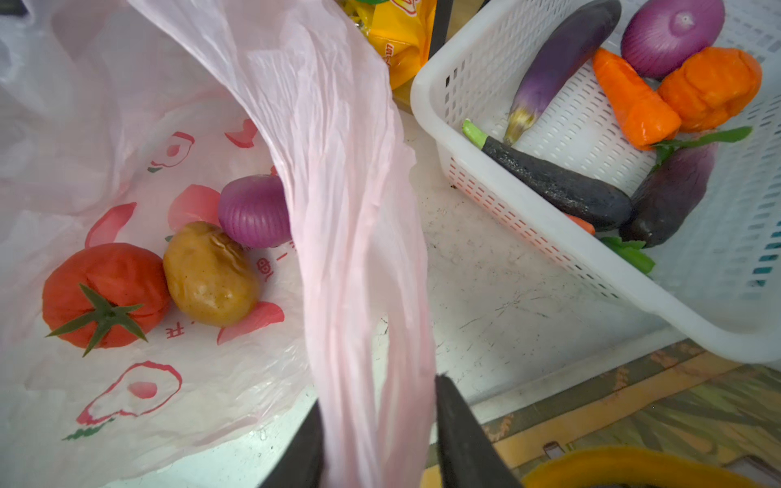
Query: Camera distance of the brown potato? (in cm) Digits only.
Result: 21.8
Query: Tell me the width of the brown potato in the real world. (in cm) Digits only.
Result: 8.6
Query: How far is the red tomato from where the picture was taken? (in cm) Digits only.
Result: 20.0
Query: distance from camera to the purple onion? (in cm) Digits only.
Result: 22.4
